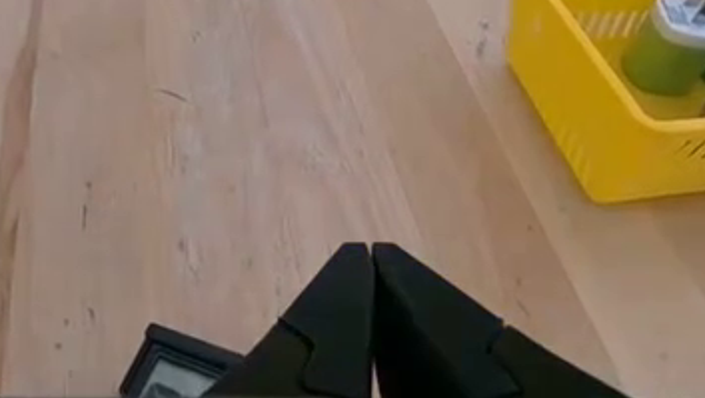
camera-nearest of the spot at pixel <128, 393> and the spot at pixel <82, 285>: The spot at pixel <128, 393>
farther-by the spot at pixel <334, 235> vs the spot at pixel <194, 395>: 0.056 m
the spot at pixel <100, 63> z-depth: 0.269 m
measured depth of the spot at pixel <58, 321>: 0.198 m
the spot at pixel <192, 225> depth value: 0.226 m
